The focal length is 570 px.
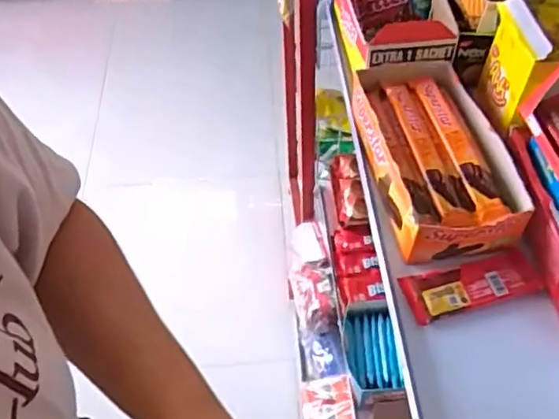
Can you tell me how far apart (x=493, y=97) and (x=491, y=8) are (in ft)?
0.29

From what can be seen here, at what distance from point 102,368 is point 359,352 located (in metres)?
0.54

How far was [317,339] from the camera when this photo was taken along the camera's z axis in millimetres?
1148

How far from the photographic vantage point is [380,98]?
2.035 feet

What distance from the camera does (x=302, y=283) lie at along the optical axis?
1.15 meters

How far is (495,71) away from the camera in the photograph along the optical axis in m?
0.59

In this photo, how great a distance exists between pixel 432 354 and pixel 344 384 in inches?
22.57

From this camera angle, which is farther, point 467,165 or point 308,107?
point 308,107

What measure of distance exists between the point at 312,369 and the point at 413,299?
700 mm

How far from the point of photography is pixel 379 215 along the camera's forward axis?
56.0cm

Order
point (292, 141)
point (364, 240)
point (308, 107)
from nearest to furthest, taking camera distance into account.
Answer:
point (364, 240) < point (308, 107) < point (292, 141)

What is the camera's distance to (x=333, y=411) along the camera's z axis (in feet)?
3.36

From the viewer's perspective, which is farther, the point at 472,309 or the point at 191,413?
the point at 472,309

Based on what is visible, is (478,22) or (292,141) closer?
(478,22)

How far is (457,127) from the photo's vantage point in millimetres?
572

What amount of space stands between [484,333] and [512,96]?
23.7cm

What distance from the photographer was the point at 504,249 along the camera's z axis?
53.0 centimetres

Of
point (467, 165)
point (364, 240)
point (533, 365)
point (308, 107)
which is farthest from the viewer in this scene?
point (308, 107)

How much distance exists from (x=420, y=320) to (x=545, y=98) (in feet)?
0.70

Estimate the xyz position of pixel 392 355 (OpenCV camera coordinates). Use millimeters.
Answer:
(164, 212, 834)

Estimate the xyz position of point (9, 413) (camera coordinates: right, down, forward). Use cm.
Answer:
(-11.8, 8.9, 25.1)

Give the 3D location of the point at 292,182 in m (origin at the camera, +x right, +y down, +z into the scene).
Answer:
(0.037, -0.079, 1.675)

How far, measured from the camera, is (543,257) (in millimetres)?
495
